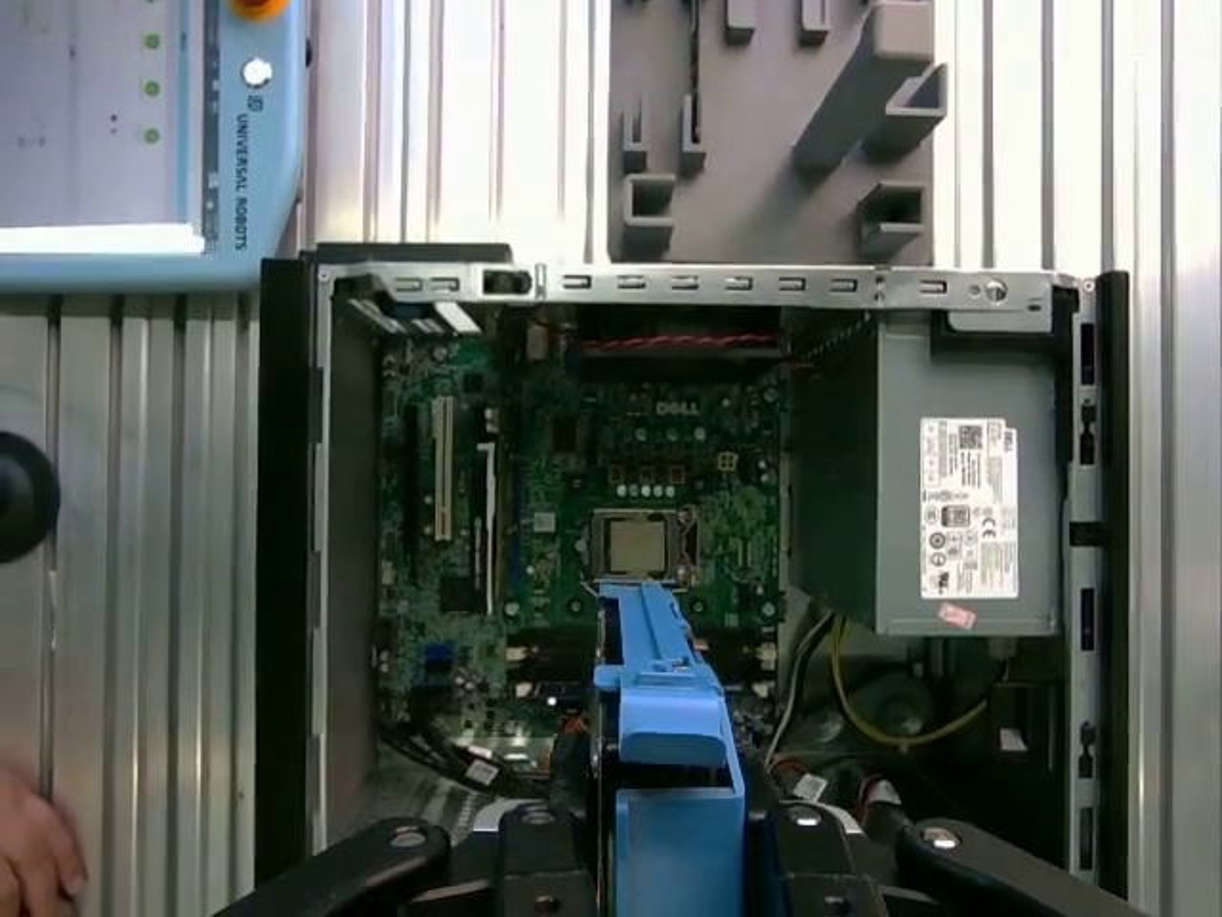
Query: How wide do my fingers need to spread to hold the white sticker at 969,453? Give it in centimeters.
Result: 4.2 centimeters
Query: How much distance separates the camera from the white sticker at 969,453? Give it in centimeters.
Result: 32.4 centimeters
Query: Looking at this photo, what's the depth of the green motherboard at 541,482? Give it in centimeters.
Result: 46.1 centimeters
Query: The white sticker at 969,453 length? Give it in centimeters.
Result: 7.6 centimeters
